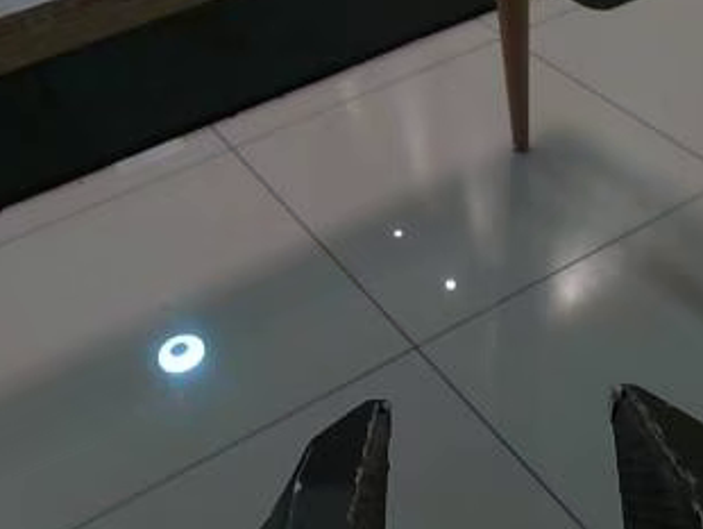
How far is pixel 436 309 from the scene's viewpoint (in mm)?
1215

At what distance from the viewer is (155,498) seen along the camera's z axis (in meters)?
1.043

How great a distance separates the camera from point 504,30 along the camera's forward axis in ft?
4.133

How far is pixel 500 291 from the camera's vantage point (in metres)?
1.226

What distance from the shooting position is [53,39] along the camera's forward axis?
0.339 metres

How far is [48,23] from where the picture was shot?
0.333m

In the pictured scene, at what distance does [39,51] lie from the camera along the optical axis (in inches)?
13.39

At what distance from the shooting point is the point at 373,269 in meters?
1.288
